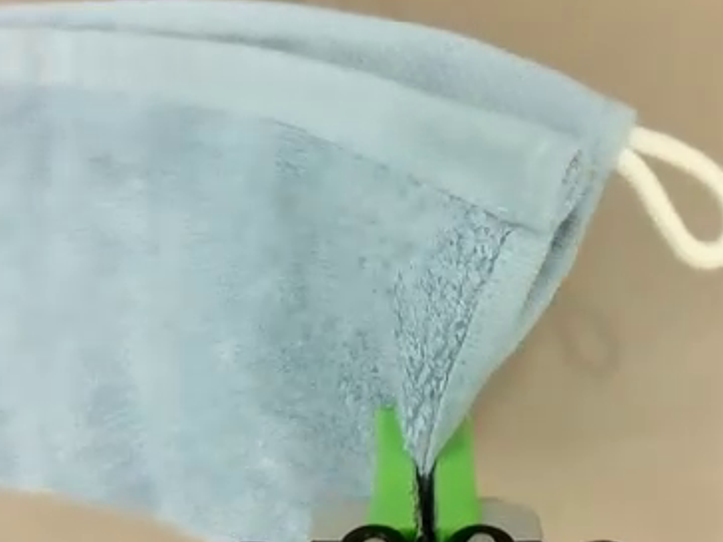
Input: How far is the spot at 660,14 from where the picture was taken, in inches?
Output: About 8.4 inches from the camera.
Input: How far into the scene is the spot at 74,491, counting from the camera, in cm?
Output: I'd estimate 25.3 centimeters.
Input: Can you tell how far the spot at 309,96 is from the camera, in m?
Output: Maybe 0.180 meters.
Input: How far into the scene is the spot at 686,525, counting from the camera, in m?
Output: Close to 0.287 meters.
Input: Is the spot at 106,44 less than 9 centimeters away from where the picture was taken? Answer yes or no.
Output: No.
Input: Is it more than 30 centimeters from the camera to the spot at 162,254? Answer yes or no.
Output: No.
